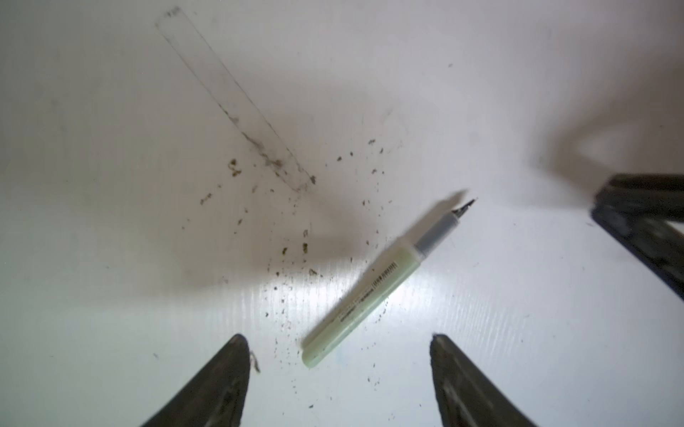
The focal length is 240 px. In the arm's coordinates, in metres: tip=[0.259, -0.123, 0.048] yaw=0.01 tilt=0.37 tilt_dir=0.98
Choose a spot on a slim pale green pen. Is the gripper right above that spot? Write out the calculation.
Slim pale green pen: pixel (371, 292)
Where the gripper would land: (327, 300)
Error right in the image: about 0.025 m
Error up in the image: about 0.002 m
Image right, in the arm's axes = (cos(yaw), sin(yaw)) = (cos(0.01), sin(0.01)) = (1.000, 0.010)
Image up, in the arm's axes = (-sin(yaw), cos(yaw)) = (-0.010, 1.000)
Move = error right * image right + error up * image up = 0.025 * (1.000, 0.010) + 0.002 * (-0.010, 1.000) = (0.025, 0.002) m
New position = tip + move = (0.259, -0.123) + (0.025, 0.002) = (0.284, -0.121) m
Length of the move = sqrt(0.025^2 + 0.002^2) = 0.025 m
Lined up (within 0.02 m)? 0.025 >= 0.02, so no
